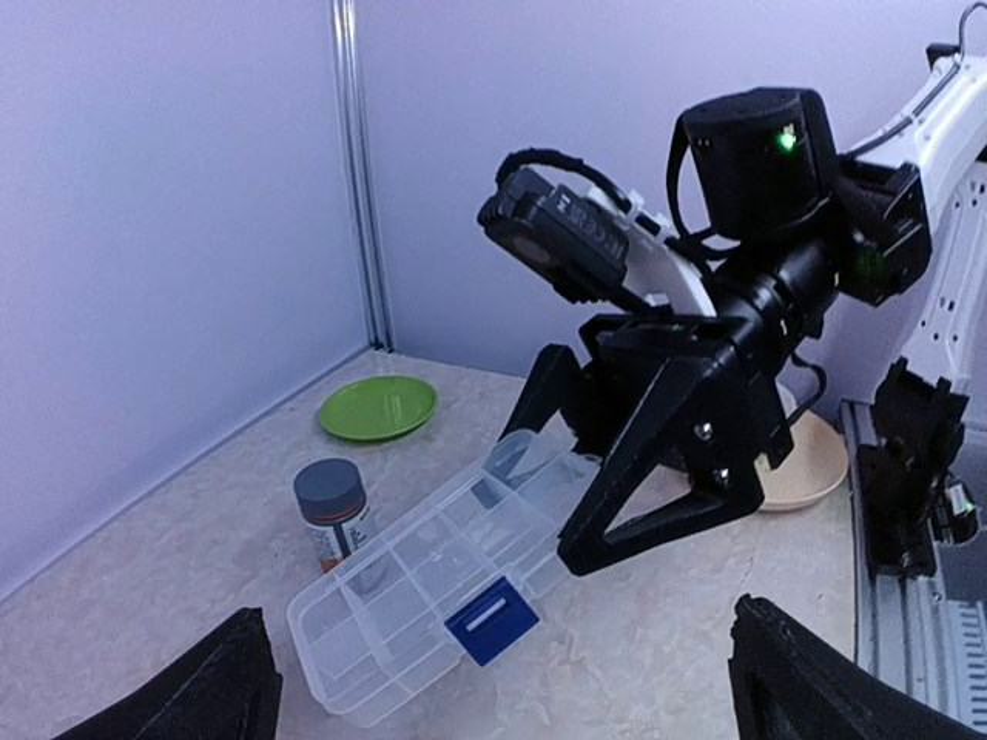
1. Suppose a depth-based mist overlay is applied to the picture. Which of the blue latch or the grey cap located at (330, 492) would be hidden less by the mist?
the blue latch
2. A guess about which side of the blue latch the grey cap located at (330, 492) is on turned out incorrect. Which side was guessed, left or right?
right
3. A curtain drawn sideways across the camera's view hides the blue latch sooner than the grey cap located at (330, 492). Was it drawn from the right or left?
right
